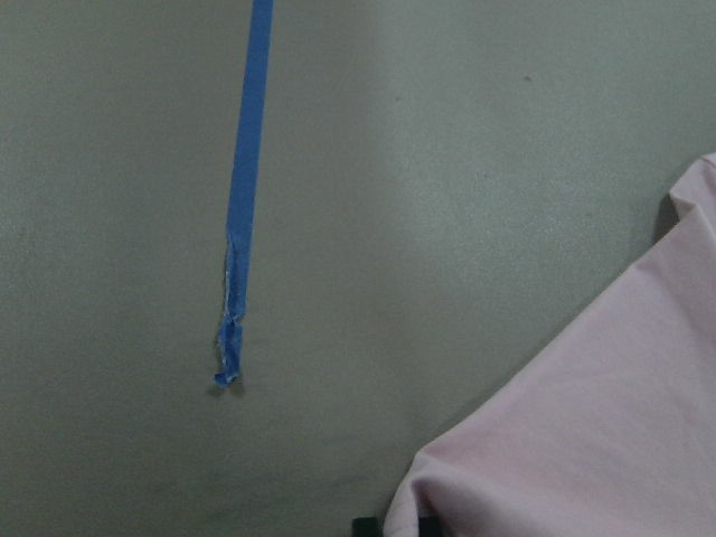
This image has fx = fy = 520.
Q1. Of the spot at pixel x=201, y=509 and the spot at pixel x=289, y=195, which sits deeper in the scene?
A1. the spot at pixel x=289, y=195

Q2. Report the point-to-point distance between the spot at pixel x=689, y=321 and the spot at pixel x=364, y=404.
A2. 12.3 cm

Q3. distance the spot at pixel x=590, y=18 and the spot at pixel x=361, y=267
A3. 17.5 cm

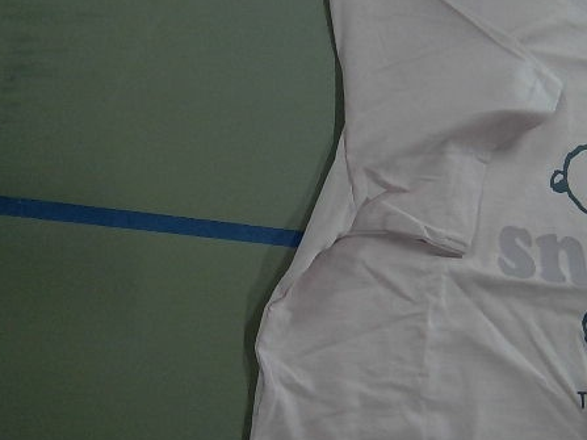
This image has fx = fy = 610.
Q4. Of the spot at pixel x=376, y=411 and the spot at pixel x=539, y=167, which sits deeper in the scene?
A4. the spot at pixel x=539, y=167

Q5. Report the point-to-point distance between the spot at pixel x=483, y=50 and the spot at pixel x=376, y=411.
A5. 25.0 cm

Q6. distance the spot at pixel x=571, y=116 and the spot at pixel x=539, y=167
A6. 5.1 cm

